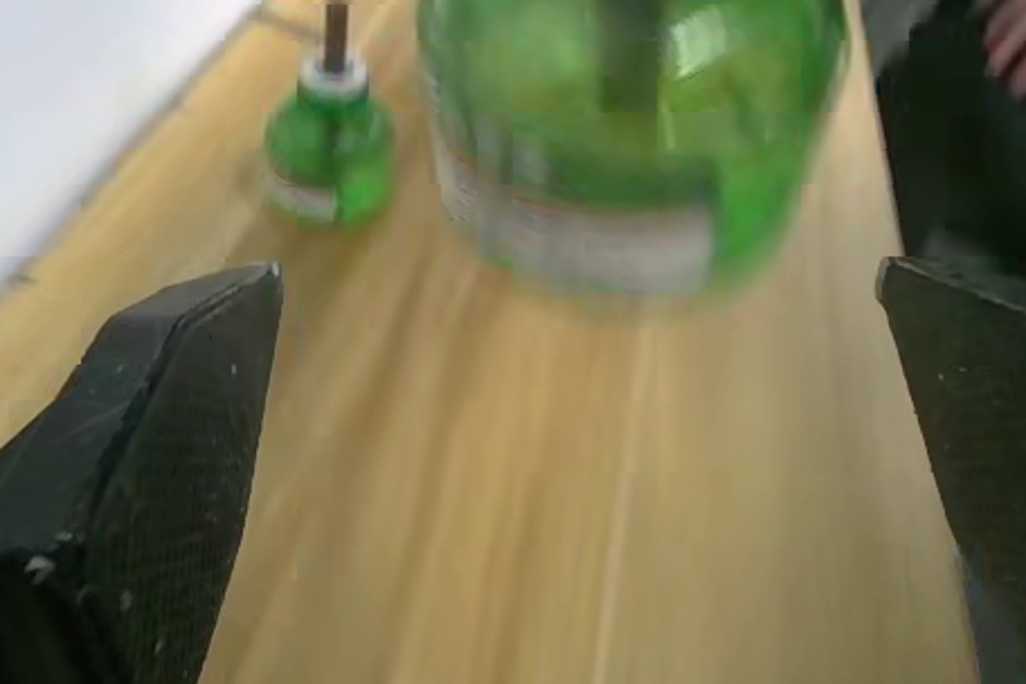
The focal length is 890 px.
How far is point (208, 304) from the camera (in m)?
0.08
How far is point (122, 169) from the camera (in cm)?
31.6
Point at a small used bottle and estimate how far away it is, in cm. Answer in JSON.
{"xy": [329, 140], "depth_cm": 30.0}
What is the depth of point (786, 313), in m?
0.31
